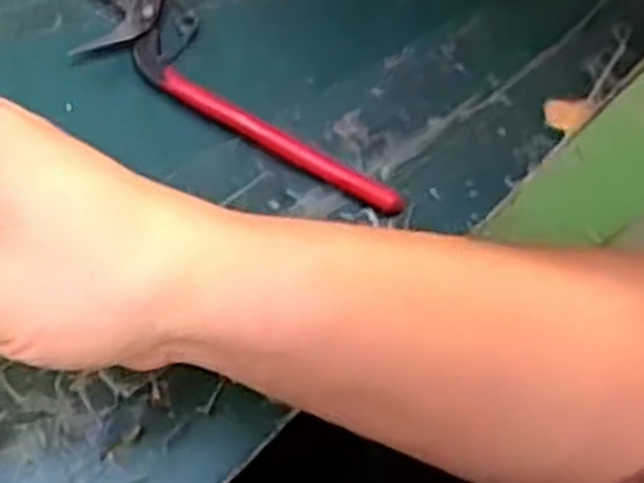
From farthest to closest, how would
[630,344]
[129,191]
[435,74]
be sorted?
[435,74] > [630,344] > [129,191]

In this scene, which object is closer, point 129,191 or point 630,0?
point 129,191

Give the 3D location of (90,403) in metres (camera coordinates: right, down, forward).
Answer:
(-0.078, 0.055, 0.309)

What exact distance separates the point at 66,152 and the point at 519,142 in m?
0.202

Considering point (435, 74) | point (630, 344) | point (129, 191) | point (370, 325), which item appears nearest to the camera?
point (129, 191)

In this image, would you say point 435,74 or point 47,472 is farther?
point 435,74

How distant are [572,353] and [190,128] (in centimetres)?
15.9

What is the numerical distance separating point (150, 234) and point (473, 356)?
9.5 cm

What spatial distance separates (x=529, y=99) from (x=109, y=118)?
164 millimetres

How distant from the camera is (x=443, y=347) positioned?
25.8 centimetres

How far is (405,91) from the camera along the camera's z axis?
0.371 meters

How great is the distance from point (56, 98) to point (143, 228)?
14.5 centimetres

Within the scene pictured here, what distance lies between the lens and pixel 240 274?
0.765 feet

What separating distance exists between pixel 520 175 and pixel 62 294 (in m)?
0.206

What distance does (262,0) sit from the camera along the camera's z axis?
1.233ft

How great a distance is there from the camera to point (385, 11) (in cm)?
38.2

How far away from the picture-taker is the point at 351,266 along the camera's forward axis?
0.245 meters

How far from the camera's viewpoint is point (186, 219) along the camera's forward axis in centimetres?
23.0

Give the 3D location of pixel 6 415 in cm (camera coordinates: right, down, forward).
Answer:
(-10.7, 5.9, 30.4)

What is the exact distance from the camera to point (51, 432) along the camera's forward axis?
30.4 centimetres

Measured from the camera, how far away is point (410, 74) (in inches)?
14.72

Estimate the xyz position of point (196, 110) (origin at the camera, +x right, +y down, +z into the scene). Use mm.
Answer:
(-47, -50, 348)

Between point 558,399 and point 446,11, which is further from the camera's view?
point 446,11
